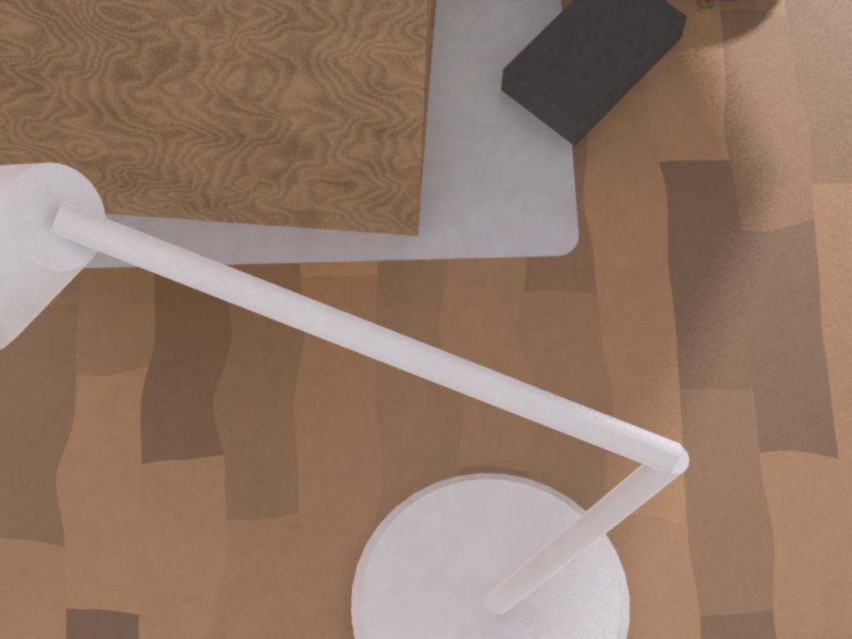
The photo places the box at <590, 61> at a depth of 117 centimeters.
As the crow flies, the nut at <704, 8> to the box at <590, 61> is 8 centimeters.
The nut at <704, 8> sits 121 centimeters from the camera.
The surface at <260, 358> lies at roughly 112 centimeters from the camera.
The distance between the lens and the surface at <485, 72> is 119 centimeters.
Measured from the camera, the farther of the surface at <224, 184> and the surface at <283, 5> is the surface at <224, 184>.
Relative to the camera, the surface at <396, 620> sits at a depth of 105 centimeters.
